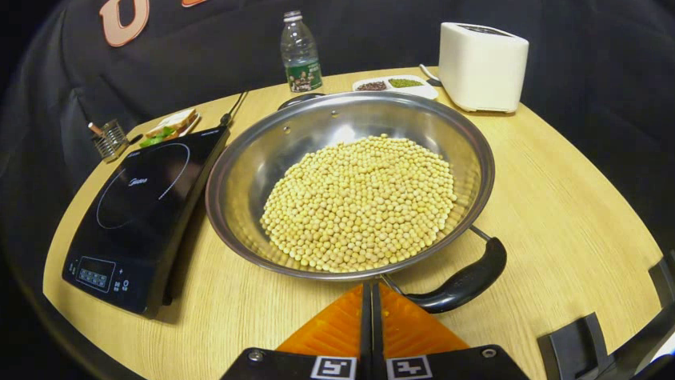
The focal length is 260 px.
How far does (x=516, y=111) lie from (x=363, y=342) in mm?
456

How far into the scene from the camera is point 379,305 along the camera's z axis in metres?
0.12

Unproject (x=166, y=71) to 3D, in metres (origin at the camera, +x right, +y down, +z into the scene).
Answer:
(-0.553, -0.401, 0.586)

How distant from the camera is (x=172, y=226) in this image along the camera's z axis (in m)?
0.21

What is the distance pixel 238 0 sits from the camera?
0.46 m

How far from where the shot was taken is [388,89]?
1.495ft

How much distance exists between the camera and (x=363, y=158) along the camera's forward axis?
10.50 inches

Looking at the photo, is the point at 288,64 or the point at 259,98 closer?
the point at 288,64

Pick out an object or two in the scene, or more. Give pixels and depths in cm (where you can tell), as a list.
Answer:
- sandwich (169, 125): 44.2 cm
- pot (349, 183): 24.5 cm
- white toaster (482, 66): 28.8 cm
- handle (465, 281)
- small metal rack (109, 138)
- wooden table (575, 203): 18.7 cm

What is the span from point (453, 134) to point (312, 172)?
150 millimetres

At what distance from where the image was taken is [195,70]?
1.979ft

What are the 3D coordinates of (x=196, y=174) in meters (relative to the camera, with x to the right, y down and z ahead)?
(-0.167, -0.018, 0.268)

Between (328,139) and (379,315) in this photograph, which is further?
(328,139)

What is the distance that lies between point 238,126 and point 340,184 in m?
0.33

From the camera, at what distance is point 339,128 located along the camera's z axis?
29.5cm

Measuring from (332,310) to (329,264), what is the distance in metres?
0.07

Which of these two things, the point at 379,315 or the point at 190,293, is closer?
the point at 379,315

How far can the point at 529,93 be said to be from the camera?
648 millimetres
